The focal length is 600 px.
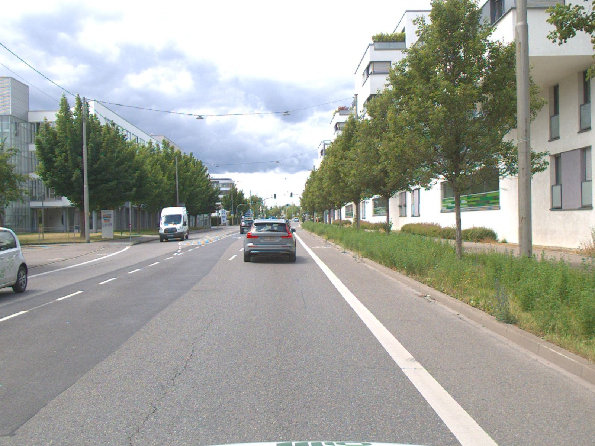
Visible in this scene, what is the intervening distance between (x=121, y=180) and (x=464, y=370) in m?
45.9

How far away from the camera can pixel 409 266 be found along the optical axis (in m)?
15.5

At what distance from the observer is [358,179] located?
2686 cm

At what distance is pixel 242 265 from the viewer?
19995 mm

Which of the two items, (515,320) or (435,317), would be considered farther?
(435,317)

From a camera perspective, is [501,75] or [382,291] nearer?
[382,291]

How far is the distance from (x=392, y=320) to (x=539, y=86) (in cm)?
894

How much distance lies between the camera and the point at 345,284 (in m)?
14.2

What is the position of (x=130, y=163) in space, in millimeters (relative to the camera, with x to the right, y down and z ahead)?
(-15380, -5243, 55229)

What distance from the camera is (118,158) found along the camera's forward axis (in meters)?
49.9

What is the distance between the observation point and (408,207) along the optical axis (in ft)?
183

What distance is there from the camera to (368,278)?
15.6 metres

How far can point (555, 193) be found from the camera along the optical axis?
86.0ft

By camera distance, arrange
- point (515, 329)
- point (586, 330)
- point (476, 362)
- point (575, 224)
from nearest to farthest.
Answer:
1. point (476, 362)
2. point (586, 330)
3. point (515, 329)
4. point (575, 224)

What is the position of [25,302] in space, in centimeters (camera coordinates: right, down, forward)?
(-536, 150, 1182)

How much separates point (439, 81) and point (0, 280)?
11.3 metres

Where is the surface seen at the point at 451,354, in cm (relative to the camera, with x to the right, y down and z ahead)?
(176, 143, 688)

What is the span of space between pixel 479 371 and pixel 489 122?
1174cm

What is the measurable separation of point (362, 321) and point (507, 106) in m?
9.17

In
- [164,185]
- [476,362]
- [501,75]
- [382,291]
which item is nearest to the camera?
[476,362]

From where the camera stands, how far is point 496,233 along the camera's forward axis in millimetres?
31972

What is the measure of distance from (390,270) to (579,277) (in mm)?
8304

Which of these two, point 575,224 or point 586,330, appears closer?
point 586,330
